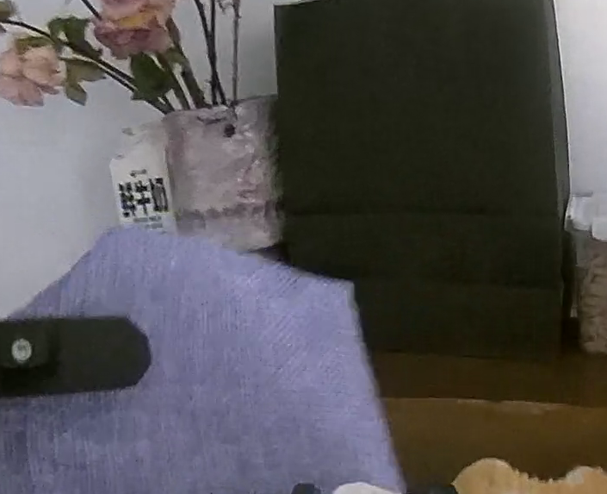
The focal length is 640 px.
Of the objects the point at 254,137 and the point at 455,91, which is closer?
the point at 455,91

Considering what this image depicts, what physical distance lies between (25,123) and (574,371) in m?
0.827

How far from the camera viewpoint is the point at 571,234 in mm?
502

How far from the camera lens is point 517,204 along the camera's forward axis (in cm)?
50.5

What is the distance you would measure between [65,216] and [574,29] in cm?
72.5

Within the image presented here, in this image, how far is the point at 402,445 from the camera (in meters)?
0.361

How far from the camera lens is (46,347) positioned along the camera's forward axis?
0.129 m

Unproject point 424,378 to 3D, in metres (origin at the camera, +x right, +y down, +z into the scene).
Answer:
(0.103, 0.111, 0.530)

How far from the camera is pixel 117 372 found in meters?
0.144

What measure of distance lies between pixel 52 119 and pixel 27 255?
0.779 ft

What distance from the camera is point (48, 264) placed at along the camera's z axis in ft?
3.159

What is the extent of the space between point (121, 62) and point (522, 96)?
0.419m

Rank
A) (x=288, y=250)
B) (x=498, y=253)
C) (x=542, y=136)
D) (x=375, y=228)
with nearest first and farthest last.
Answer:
(x=542, y=136) < (x=498, y=253) < (x=375, y=228) < (x=288, y=250)

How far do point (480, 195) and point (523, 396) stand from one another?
0.554 feet

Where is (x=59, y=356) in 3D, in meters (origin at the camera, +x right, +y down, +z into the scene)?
(-0.054, 0.022, 0.132)

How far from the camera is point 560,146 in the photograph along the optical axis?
20.09 inches

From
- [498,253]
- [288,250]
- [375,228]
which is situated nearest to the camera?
[498,253]

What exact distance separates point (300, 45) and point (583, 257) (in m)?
0.312

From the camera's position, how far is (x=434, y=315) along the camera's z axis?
1.857 ft

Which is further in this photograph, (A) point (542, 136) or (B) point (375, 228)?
(B) point (375, 228)

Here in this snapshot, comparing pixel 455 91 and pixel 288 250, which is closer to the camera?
pixel 455 91

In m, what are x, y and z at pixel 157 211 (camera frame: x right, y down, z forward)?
(-0.163, -0.042, 0.709)

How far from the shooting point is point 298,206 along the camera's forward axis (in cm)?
60.7
